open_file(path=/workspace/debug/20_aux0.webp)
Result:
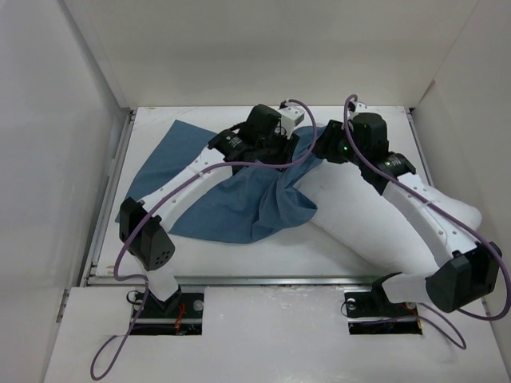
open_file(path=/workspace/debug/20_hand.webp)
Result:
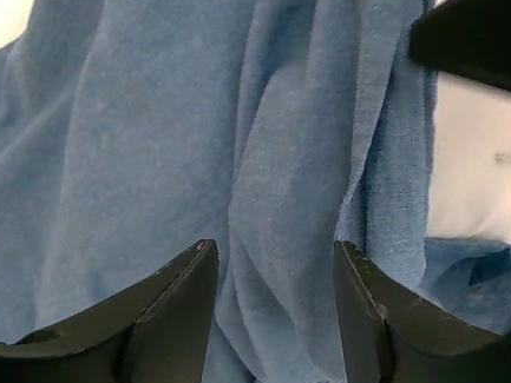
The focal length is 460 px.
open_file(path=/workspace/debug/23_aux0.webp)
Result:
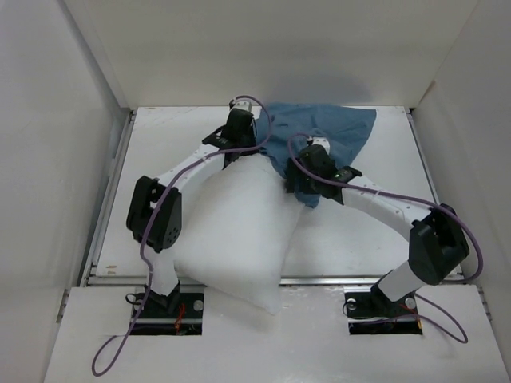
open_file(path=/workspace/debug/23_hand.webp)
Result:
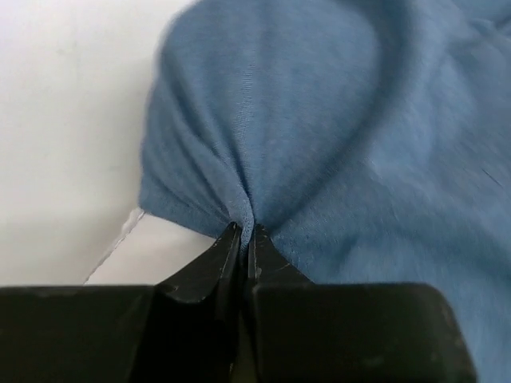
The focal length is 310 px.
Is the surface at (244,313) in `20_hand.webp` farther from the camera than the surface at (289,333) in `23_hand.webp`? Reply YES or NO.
YES
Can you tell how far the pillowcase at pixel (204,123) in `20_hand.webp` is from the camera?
21 centimeters
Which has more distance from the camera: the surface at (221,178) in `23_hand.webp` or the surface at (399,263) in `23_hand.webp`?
the surface at (399,263) in `23_hand.webp`
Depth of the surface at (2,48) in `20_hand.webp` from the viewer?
36 centimeters
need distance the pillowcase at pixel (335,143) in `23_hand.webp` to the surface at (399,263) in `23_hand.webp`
8 centimeters
